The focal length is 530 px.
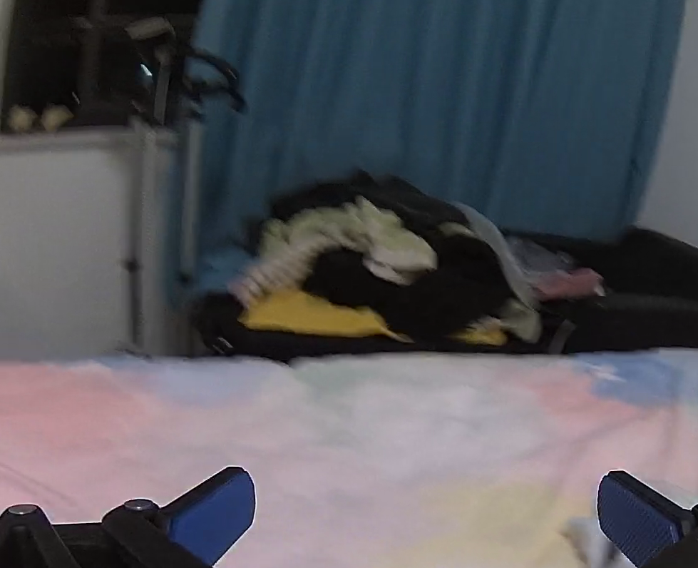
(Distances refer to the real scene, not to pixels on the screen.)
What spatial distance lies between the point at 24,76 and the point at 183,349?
109.8 centimetres

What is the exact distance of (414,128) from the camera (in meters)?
1.65

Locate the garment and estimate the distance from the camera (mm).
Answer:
(585, 546), 439 mm

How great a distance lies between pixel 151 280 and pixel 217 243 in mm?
281

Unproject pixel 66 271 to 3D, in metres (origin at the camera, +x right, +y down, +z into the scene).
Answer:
(-0.912, -0.063, 1.549)

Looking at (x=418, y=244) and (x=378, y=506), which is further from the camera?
(x=418, y=244)

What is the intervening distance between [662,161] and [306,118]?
135.7cm

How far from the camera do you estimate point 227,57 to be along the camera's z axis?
1.41 m

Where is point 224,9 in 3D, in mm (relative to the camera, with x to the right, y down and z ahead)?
(-361, -759, 1314)

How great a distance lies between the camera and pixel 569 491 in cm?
51.9

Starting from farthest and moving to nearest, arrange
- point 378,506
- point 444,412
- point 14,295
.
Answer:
point 14,295, point 444,412, point 378,506

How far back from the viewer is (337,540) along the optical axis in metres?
0.43

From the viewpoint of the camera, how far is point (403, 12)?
1502 mm

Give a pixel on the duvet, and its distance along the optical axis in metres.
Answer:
(325, 432), 0.589 metres

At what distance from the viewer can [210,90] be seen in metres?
1.17

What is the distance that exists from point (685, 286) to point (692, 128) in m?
0.63

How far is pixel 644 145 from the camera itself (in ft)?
5.94

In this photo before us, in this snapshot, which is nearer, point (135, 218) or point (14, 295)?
point (135, 218)

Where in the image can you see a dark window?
[97, 11]

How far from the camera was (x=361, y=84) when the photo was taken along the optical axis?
1.57 meters
